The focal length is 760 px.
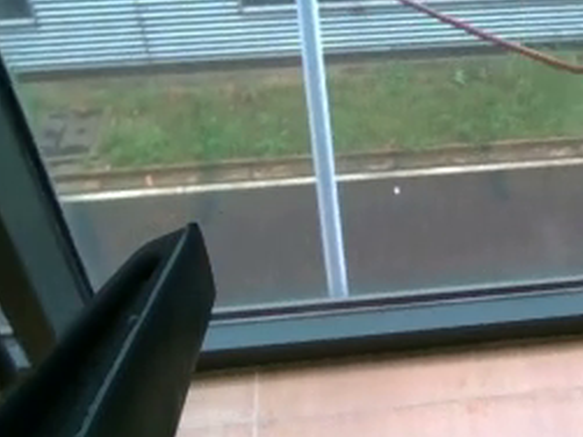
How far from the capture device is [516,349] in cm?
125.2

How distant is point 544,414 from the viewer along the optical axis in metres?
1.135

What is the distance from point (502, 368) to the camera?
1.219 m

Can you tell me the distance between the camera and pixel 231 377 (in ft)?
4.288

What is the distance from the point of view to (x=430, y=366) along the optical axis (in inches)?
49.30

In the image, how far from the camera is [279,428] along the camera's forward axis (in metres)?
1.195

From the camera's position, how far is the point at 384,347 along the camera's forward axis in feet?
4.200
